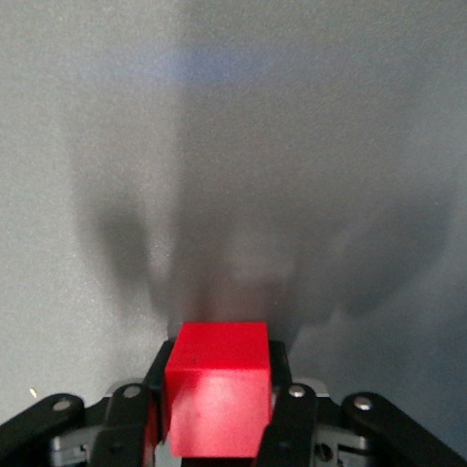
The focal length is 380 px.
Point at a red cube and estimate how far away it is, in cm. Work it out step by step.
Position in the image: (219, 402)
Edge pixels: (164, 390), (271, 390)
Apparent span = 271 - 164 = 107 px
Physical span ≈ 3.3 cm
Distance from the camera = focal length * physical span / apparent span = 380 * 3.3 / 107 = 11.7 cm
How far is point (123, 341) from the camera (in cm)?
15.0
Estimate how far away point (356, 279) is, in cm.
15.0
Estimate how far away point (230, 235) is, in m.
0.139
